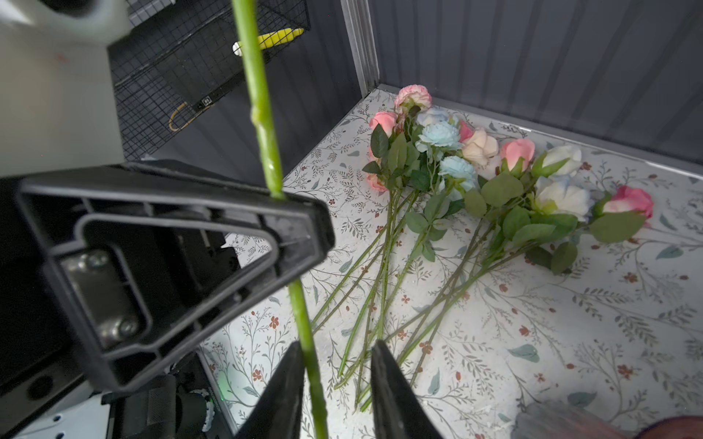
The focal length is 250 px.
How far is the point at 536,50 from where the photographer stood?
0.43 m

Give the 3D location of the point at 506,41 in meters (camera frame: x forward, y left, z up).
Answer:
(0.452, -0.309, 0.298)

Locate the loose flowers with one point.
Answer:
(475, 167)

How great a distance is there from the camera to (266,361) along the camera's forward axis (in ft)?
1.34

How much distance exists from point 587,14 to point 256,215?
55.6 centimetres

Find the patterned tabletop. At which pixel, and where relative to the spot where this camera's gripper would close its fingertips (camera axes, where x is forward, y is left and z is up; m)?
(570, 304), offset (0.235, -0.312, -0.063)

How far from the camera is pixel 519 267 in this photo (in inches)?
14.58

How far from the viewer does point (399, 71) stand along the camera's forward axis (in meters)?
0.67

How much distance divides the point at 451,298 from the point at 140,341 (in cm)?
38.7

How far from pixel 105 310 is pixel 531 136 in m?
0.62

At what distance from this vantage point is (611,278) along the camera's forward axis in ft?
1.08

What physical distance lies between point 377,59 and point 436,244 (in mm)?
534

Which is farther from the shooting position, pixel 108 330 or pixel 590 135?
pixel 590 135

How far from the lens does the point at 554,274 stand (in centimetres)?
34.0

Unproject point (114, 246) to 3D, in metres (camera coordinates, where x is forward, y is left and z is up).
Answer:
(0.074, 0.067, -0.009)

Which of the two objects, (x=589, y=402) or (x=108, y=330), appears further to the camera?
(x=589, y=402)

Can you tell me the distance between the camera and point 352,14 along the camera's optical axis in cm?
60.4

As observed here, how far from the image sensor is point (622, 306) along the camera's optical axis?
313 millimetres

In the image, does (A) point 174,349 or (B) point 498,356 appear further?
(B) point 498,356
